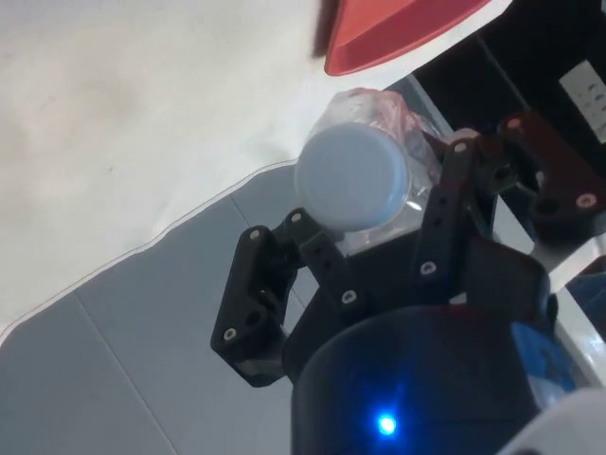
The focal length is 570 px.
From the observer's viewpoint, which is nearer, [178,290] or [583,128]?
[178,290]

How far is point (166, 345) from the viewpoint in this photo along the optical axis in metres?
1.18

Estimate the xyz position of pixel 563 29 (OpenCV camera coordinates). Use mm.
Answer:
(826, -662, 1854)

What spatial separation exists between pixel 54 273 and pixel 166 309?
639 mm

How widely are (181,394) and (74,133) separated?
0.94m

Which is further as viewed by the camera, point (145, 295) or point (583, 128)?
point (583, 128)

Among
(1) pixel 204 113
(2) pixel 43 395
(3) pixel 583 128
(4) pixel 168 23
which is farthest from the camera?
(3) pixel 583 128

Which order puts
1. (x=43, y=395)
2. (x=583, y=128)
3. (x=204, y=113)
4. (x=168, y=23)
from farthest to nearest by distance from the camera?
(x=583, y=128), (x=43, y=395), (x=204, y=113), (x=168, y=23)

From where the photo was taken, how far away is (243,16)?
1.050 feet

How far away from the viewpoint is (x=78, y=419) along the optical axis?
45.30 inches

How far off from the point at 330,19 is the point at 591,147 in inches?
76.91

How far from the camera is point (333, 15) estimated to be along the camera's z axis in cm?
39.5

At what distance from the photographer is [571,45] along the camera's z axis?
73.70 inches

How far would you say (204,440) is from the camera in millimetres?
1166

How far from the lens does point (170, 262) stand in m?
1.19

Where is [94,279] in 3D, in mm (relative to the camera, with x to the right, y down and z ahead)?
(-427, 84, 1174)

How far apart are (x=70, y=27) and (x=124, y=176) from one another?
201mm

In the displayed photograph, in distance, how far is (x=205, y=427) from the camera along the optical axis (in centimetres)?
116.9

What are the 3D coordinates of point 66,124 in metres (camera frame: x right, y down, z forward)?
(-0.126, -0.060, 0.308)

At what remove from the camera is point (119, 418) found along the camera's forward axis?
3.795 feet

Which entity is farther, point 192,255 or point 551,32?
point 551,32

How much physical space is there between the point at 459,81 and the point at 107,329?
4.907ft

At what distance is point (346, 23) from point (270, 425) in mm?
937
